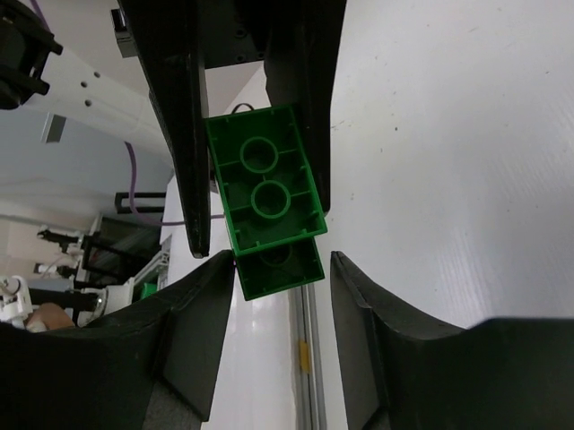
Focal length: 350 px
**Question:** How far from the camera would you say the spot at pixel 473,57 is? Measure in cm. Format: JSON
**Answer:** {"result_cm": 34.0}

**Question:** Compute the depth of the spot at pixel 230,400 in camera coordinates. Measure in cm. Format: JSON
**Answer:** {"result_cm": 52.1}

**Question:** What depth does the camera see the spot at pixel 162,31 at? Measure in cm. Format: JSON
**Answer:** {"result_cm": 9.3}

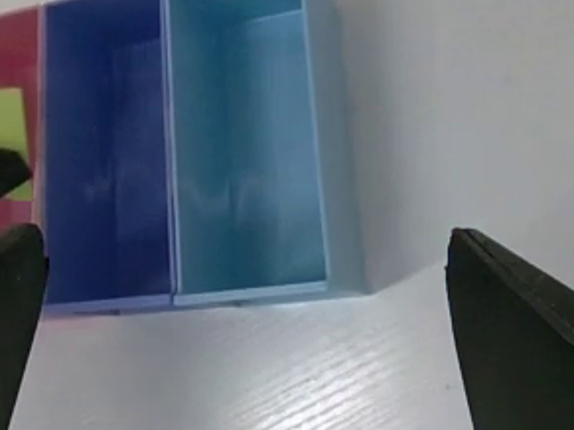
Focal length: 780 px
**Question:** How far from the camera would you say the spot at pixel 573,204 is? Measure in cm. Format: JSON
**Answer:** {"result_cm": 37.7}

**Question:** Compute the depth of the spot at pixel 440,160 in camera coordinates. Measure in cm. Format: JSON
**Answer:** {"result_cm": 40.0}

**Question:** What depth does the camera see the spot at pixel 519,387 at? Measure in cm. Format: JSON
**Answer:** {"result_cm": 10.8}

